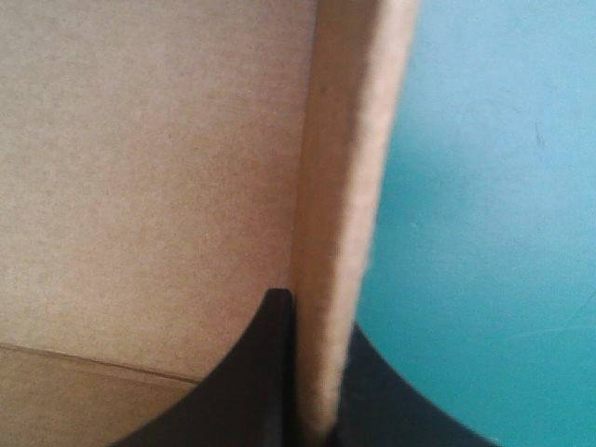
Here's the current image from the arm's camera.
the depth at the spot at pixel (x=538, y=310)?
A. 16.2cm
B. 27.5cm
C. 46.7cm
A

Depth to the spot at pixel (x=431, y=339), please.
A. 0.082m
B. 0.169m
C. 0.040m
B

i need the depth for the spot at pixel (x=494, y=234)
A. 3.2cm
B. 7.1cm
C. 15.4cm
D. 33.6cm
C

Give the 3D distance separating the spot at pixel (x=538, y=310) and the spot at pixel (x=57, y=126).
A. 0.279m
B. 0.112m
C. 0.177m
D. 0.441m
C

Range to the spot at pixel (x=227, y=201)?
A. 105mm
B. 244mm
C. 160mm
C

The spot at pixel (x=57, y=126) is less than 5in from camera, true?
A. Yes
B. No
B

